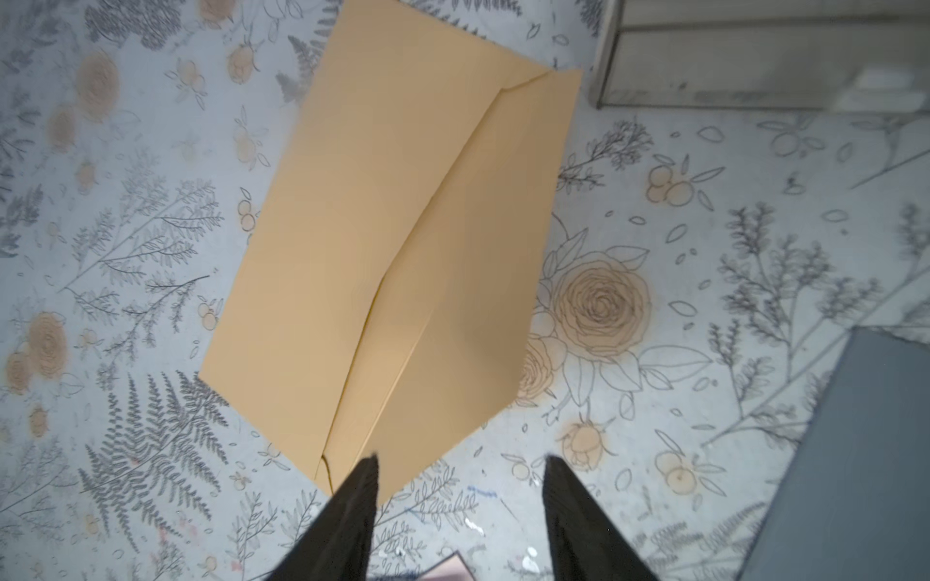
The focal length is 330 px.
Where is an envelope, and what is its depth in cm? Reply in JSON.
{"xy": [369, 342], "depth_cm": 16.4}
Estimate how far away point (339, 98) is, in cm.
16.4
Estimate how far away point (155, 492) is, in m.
0.209
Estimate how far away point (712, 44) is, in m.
0.095
